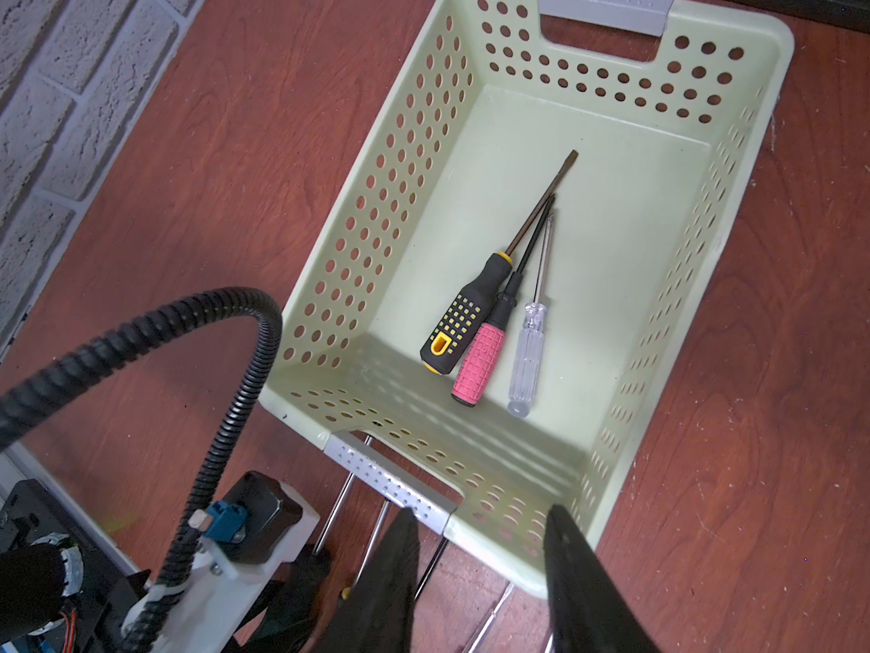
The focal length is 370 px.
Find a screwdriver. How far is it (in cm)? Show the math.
Pixel: (449, 340)
Edge pixels: (429, 369), (576, 151)
Size in the image = sqrt((576 - 429)^2 + (369 - 151)^2) = 263 px
Physical size: about 19.0 cm
Distance = focal length * physical size / size in the image = 370 * 19.0 / 263 = 26.7 cm
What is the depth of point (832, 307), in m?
0.231
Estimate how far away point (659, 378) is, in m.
0.171
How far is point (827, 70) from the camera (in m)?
0.257
